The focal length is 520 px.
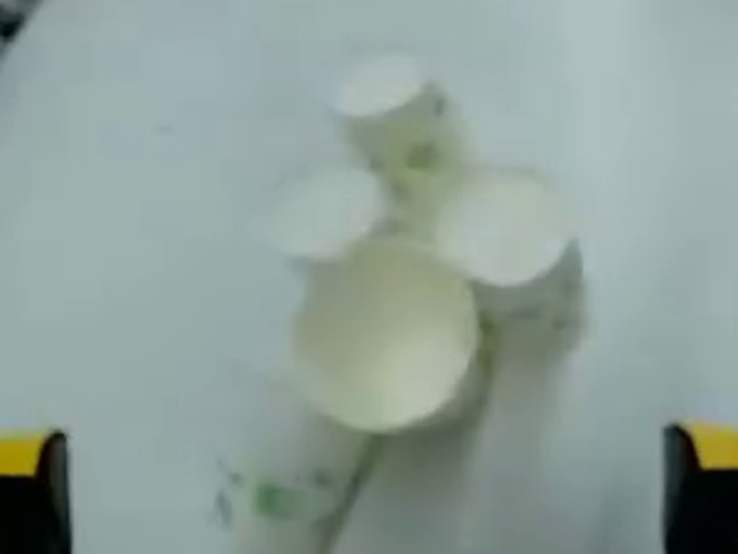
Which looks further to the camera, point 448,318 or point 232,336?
point 232,336

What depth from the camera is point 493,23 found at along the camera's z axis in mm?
349

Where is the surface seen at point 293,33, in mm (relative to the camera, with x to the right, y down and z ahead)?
(-65, -212, 421)

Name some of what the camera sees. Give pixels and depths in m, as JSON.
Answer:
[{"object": "white worktop", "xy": [643, 28], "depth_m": 0.303}]

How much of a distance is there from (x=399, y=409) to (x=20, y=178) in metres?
0.537

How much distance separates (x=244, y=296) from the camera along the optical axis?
1.069 ft

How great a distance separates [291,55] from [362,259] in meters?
0.271

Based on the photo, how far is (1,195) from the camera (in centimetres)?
50.1

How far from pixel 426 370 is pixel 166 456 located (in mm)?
200

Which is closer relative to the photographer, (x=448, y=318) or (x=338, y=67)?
(x=448, y=318)

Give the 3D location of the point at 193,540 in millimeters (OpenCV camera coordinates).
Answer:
(-101, 158, 269)

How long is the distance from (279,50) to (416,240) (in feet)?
0.939

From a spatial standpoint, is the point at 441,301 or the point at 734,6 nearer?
the point at 441,301

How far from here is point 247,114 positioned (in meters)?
0.395

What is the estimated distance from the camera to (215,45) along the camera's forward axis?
0.456 metres

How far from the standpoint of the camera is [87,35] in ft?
1.948

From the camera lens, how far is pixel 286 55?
0.411 m

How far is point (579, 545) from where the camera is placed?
0.684 ft
